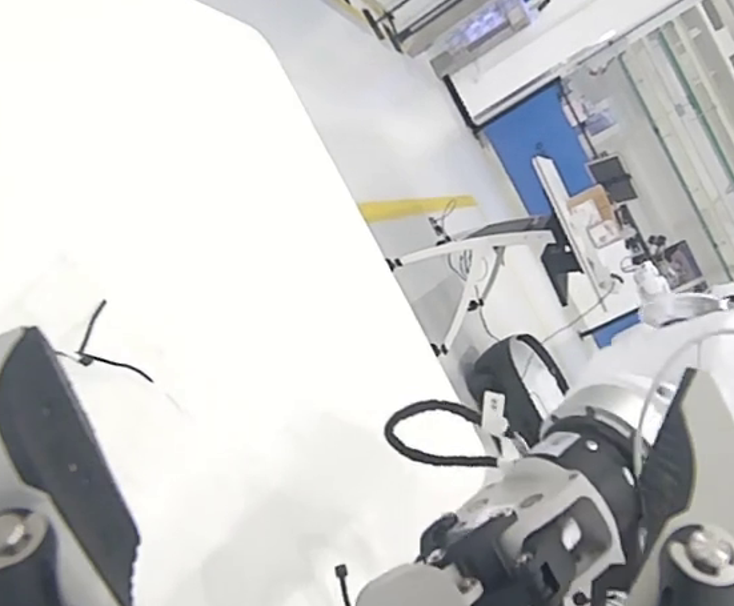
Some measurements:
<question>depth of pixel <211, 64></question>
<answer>62.3 cm</answer>
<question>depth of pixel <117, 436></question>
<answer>31.5 cm</answer>
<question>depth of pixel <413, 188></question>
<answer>359.4 cm</answer>
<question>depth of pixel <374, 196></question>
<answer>299.0 cm</answer>
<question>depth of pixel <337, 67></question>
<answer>346.7 cm</answer>
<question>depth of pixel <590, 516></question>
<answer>26.5 cm</answer>
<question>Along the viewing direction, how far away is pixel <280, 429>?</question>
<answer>43.8 cm</answer>
